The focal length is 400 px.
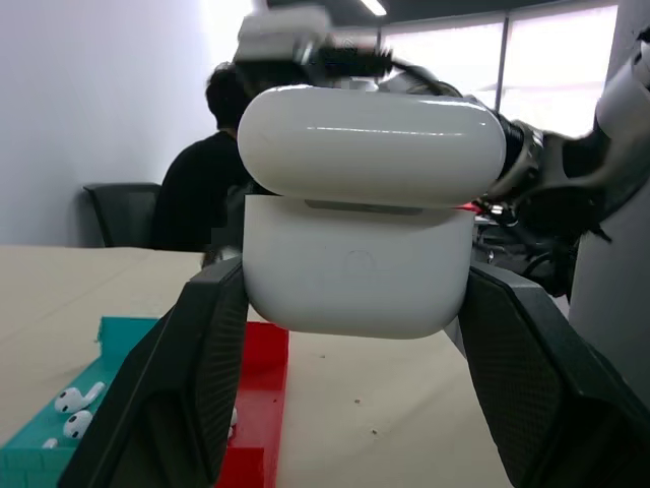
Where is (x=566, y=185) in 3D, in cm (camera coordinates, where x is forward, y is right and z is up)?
(31.2, 19.1, 4.8)

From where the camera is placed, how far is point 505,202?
0.342 meters

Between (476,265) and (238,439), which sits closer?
(476,265)

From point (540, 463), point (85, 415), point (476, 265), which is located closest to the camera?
point (540, 463)

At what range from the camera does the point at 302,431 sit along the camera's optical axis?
0.260 metres

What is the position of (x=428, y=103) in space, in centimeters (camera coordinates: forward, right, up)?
(7.6, 2.0, 2.7)

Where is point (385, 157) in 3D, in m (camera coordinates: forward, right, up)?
(0.074, 0.011, 0.016)

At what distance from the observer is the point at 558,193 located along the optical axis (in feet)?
1.039

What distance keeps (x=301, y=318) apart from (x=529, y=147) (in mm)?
295

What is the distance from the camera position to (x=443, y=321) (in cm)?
8.7

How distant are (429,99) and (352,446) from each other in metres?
0.228

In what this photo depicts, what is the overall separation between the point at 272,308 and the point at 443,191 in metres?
0.043

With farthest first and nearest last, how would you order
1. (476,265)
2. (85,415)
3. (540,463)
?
(85,415) → (476,265) → (540,463)

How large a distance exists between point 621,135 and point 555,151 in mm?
45

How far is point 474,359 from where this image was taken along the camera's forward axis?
0.085 m

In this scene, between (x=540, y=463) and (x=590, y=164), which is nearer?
(x=540, y=463)

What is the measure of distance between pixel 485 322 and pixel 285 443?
0.204 metres

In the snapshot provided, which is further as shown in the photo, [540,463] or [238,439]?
[238,439]

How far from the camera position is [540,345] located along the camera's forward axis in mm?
63

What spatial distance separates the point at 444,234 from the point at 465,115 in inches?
0.95

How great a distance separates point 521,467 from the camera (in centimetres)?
6.7

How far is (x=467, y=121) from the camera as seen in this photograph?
74 millimetres

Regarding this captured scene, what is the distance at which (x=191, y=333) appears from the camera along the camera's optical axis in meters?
0.066
